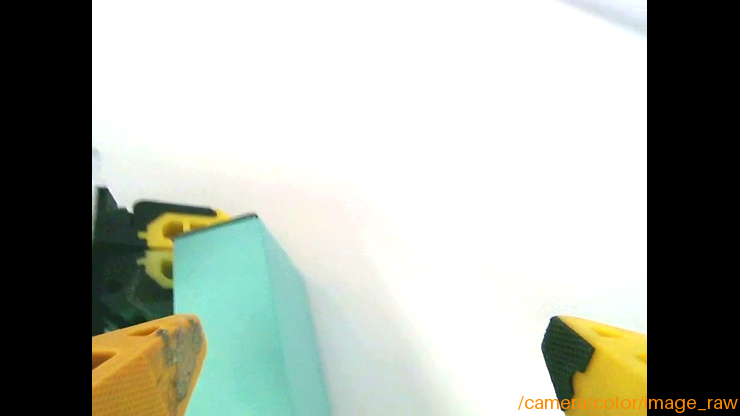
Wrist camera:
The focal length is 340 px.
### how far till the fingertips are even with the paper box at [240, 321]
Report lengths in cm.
3.6 cm

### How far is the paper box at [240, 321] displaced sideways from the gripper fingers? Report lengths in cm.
left by 5.5 cm

